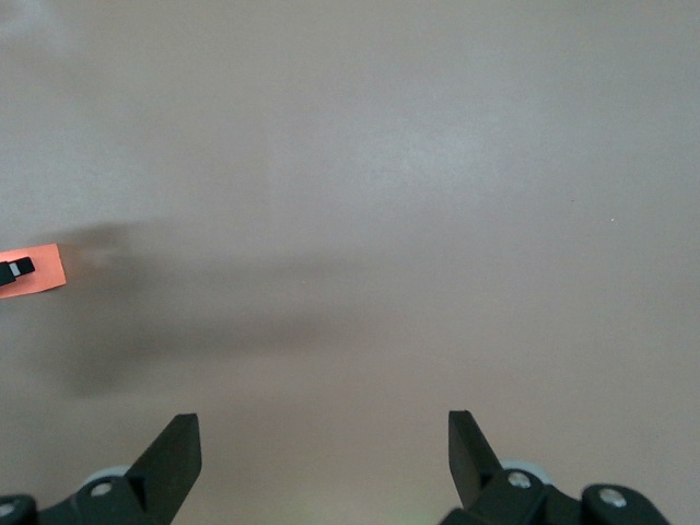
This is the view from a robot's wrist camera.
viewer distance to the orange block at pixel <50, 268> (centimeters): 61.7
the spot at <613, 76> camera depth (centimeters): 59.1
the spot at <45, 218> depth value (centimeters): 63.8
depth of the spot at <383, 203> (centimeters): 62.4
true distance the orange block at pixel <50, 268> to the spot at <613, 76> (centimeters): 85.6
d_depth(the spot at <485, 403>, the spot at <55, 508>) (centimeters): 56.0
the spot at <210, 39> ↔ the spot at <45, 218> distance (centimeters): 36.7
